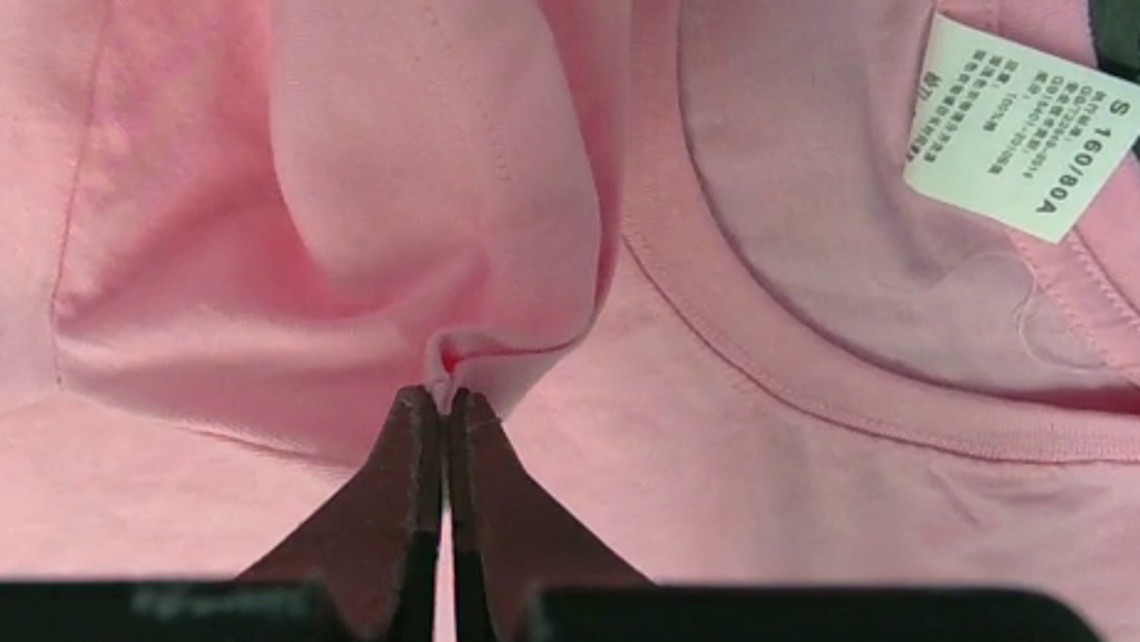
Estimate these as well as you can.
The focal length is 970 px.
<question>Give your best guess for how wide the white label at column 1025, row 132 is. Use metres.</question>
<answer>0.037 metres</answer>
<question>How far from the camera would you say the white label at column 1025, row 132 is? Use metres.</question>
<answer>0.166 metres</answer>
